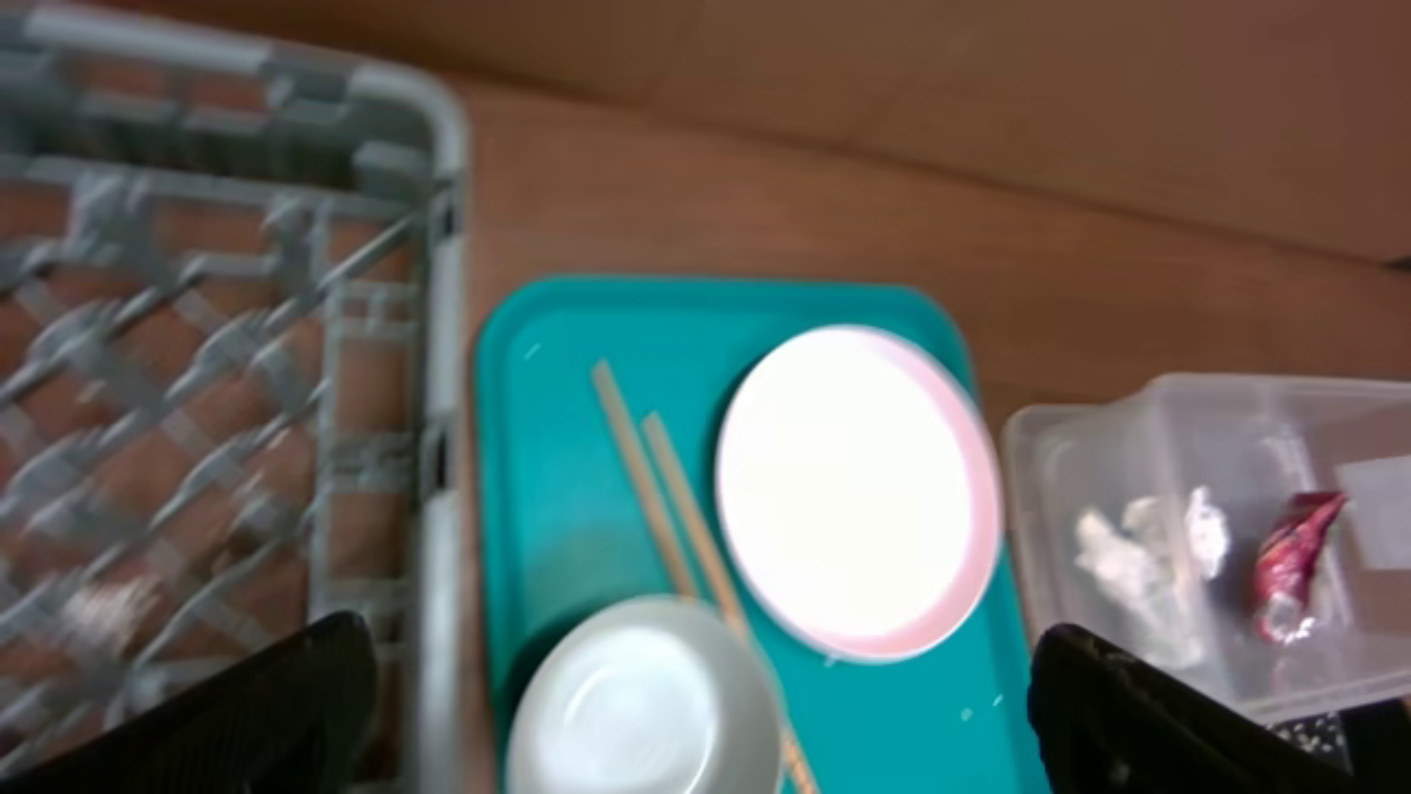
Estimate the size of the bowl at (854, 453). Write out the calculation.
Real size ≈ 18.7 cm
Opposite edges: (859, 327), (859, 660)
Apparent size = 660 - 327 = 333 px
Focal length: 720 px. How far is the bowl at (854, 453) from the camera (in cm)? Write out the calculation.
Distance from the camera = focal length × real size / apparent size = 720 × 18.7 / 333 = 40.4 cm
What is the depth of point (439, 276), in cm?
26.4
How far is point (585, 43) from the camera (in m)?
0.38
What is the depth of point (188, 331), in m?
0.32
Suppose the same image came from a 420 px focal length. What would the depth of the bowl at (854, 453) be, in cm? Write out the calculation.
Distance from the camera = focal length × real size / apparent size = 420 × 18.7 / 333 = 23.6 cm
